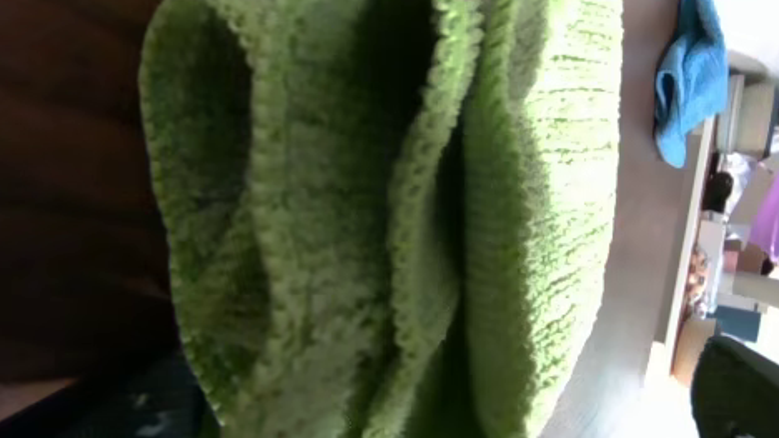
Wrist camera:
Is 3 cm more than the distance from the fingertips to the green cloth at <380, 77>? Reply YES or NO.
NO
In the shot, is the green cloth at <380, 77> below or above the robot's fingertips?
above
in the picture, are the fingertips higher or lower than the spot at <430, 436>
higher
